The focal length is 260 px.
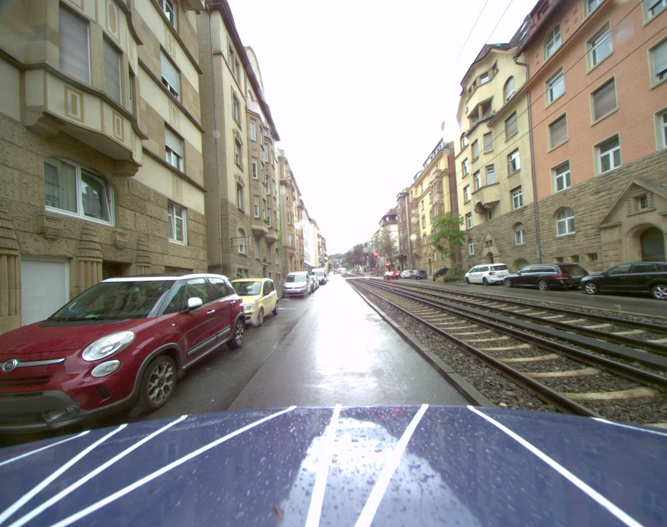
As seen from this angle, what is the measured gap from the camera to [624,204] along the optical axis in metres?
14.0

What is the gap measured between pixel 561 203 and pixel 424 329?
18737mm

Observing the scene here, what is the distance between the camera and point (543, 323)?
7330 millimetres

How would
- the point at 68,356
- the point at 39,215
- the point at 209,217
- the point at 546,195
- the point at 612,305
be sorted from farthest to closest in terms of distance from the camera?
the point at 546,195, the point at 209,217, the point at 612,305, the point at 39,215, the point at 68,356

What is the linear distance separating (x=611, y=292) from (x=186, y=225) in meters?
19.0

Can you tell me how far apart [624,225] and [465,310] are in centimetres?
1290

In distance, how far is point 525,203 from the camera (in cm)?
2178

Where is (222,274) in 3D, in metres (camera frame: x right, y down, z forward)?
(-7.02, 0.72, 16.41)

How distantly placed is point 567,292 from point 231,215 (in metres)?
20.2

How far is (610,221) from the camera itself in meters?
14.8

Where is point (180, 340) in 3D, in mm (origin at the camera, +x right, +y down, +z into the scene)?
(-2131, 1075, 3577)

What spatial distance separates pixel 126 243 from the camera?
854 centimetres

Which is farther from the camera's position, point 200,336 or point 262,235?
point 262,235

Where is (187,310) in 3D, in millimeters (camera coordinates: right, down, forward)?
(-2164, 697, 3832)

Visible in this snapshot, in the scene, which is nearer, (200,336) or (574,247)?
(200,336)

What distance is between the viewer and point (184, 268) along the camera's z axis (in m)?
11.6

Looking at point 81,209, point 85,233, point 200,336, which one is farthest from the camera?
point 81,209

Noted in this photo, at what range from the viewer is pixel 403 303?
13654mm

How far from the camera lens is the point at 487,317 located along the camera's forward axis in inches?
314

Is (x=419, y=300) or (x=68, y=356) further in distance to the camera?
(x=419, y=300)

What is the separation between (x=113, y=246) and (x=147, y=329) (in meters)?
6.52

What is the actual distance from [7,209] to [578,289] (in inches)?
868

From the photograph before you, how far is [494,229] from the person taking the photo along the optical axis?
26160mm
